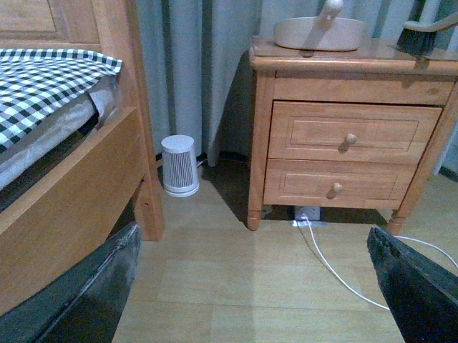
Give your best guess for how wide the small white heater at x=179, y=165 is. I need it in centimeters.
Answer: roughly 12.4 cm
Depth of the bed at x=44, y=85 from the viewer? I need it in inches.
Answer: roughly 15.0 in
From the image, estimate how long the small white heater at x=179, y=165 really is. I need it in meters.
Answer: roughly 0.226 m
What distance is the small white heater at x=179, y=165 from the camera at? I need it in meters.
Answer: roughly 0.976 m
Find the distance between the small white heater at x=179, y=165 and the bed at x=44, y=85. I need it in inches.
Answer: roughly 23.9 in
